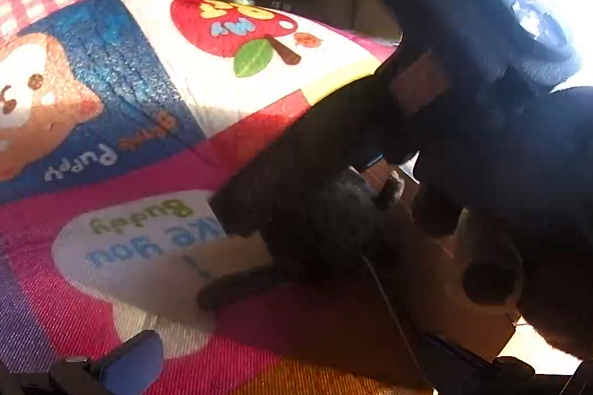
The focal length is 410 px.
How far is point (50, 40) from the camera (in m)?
0.298
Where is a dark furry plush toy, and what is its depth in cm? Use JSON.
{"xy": [323, 235], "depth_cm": 21.1}
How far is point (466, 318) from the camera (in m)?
0.188
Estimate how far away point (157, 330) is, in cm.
18.0
